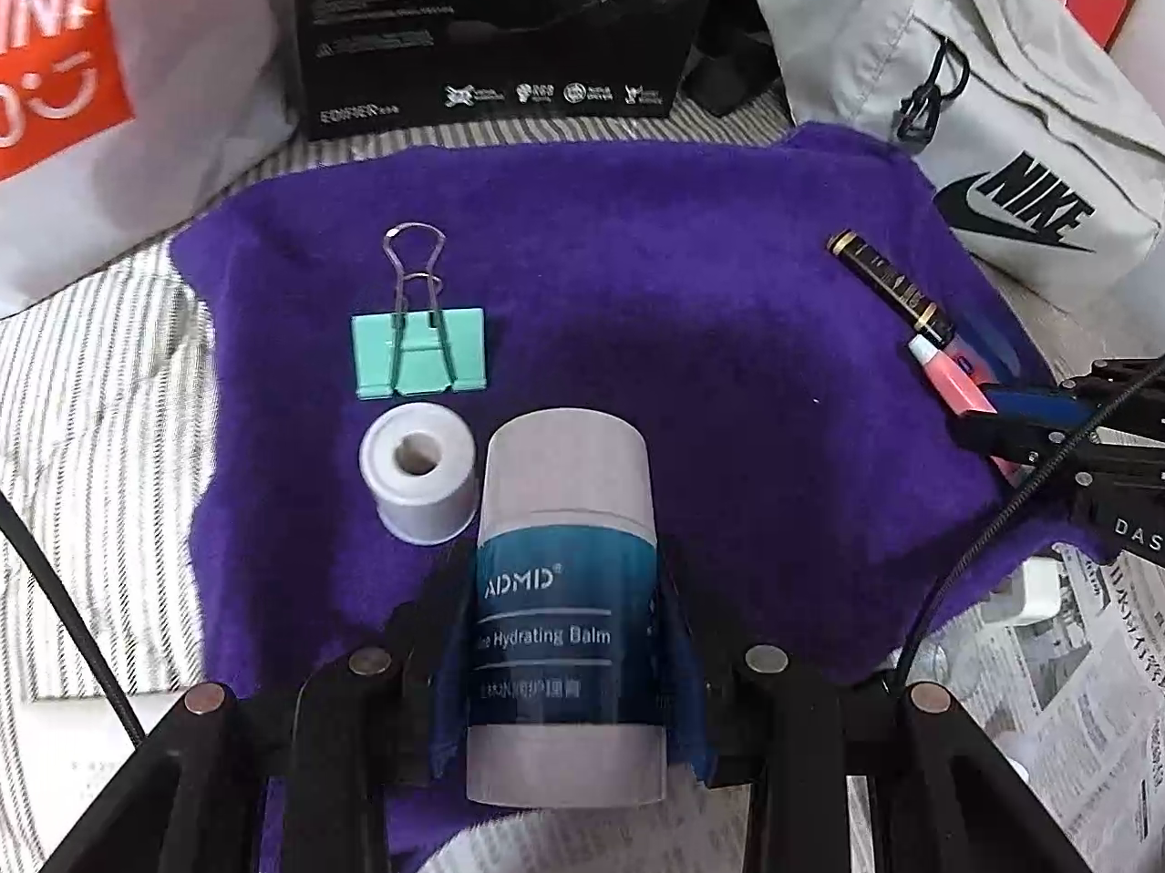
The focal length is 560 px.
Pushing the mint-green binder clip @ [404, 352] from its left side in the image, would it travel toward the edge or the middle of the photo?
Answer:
the middle
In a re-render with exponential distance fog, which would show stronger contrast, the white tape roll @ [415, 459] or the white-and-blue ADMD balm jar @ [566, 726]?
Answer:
the white-and-blue ADMD balm jar
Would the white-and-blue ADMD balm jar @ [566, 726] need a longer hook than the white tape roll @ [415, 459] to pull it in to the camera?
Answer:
no
